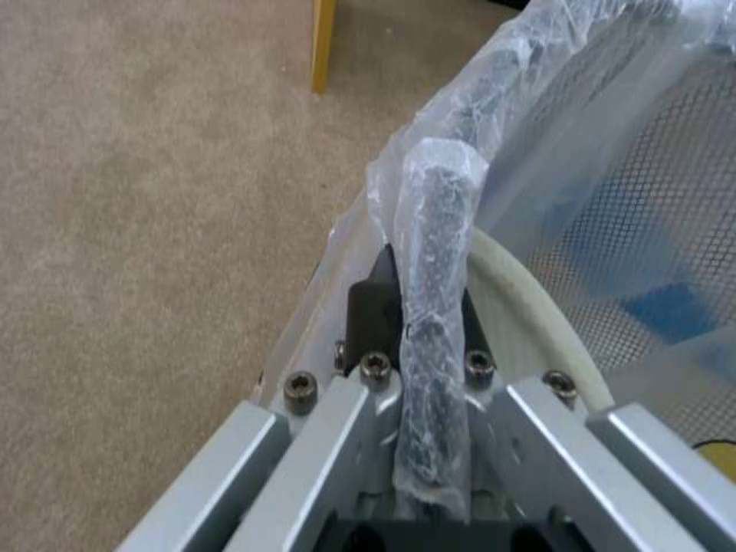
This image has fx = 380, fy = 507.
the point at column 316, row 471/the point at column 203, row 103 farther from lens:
The point at column 203, row 103.
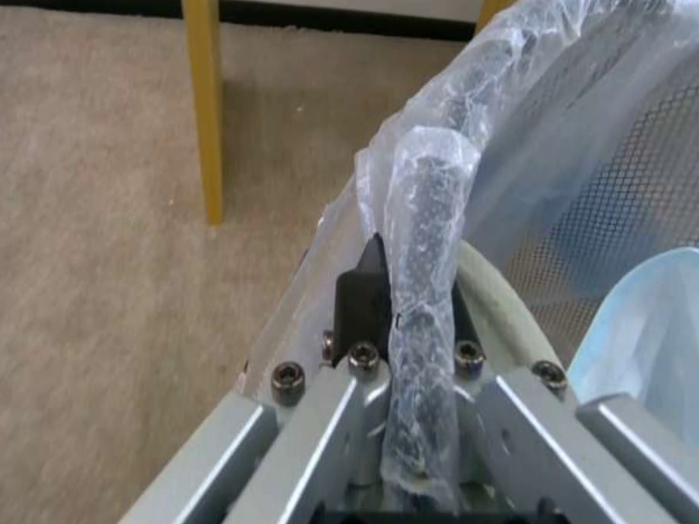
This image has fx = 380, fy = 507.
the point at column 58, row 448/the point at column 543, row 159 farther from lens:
The point at column 58, row 448.
